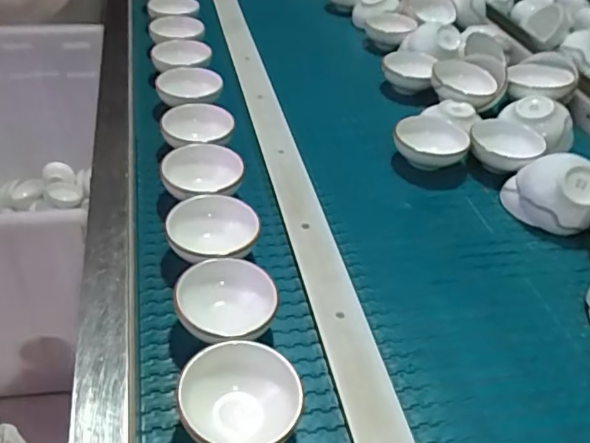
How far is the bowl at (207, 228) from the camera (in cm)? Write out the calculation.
Endpoints: (165, 228), (260, 228)
True size ≈ 11.3 cm
Size in the image = 260 - 165 = 95 px
Focal length ≈ 560 px
Distance = focal length · true size / size in the image = 560 · 11.3 / 95 = 66.6 cm
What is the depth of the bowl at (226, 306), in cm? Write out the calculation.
Endpoints: (173, 301), (278, 301)
True size ≈ 10.9 cm
Size in the image = 278 - 173 = 105 px
Distance = focal length · true size / size in the image = 560 · 10.9 / 105 = 58.1 cm
